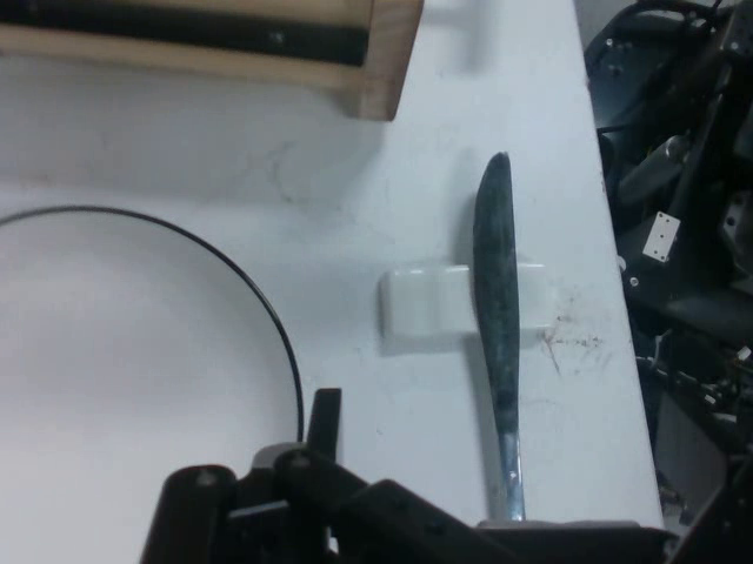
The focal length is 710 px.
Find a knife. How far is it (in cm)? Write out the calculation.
Pixel: (497, 306)
Edges: (491, 159), (503, 480)
Span in the image = sqrt((503 - 491)**2 + (480 - 159)**2) = 321 px
True span ~ 13.7 cm
Depth = focal length * true span / span in the image = 710 * 13.7 / 321 = 30.3 cm
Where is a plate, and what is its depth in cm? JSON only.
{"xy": [119, 389], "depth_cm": 29.7}
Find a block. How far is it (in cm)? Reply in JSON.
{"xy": [418, 303], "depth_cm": 29.9}
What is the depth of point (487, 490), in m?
0.300
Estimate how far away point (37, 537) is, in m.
0.285
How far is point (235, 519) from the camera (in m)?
0.118
